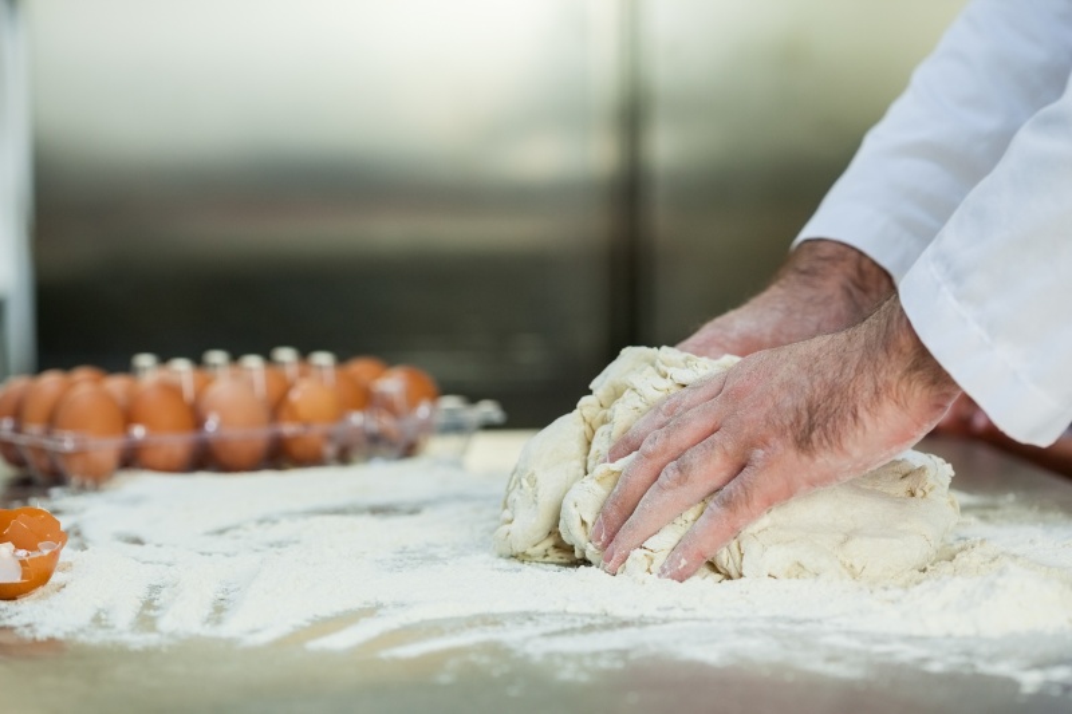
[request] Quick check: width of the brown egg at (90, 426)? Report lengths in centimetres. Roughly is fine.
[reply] ~4 centimetres.
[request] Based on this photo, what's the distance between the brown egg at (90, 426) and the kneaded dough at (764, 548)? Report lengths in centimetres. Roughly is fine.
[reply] ~48 centimetres.
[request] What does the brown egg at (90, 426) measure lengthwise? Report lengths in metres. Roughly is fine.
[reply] ~0.06 metres.
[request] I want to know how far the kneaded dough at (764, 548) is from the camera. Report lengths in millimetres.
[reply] ~750 millimetres.
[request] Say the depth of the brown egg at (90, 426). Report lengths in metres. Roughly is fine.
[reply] ~1.07 metres.
